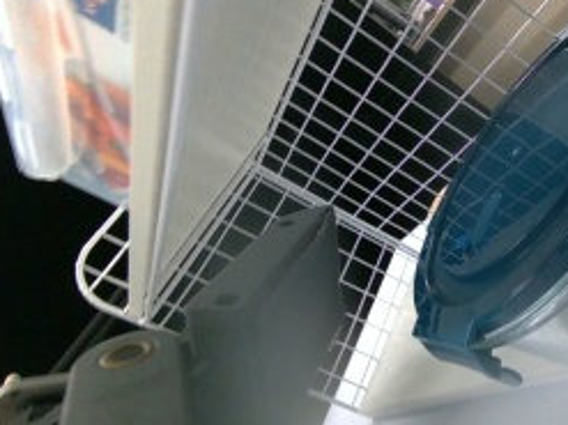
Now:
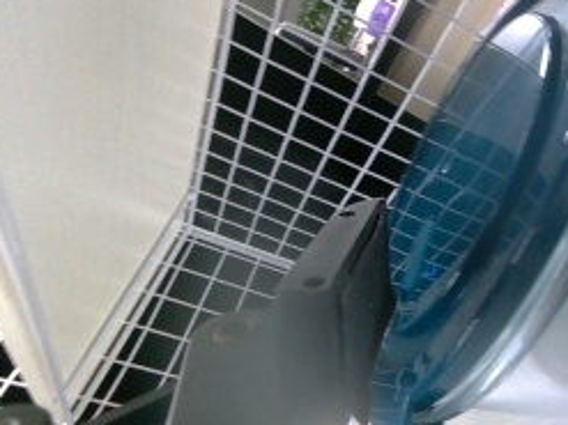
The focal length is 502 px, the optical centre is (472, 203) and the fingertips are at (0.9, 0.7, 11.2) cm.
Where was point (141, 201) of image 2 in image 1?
[226, 137]
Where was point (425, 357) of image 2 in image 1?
[484, 300]
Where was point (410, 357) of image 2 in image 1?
[470, 298]
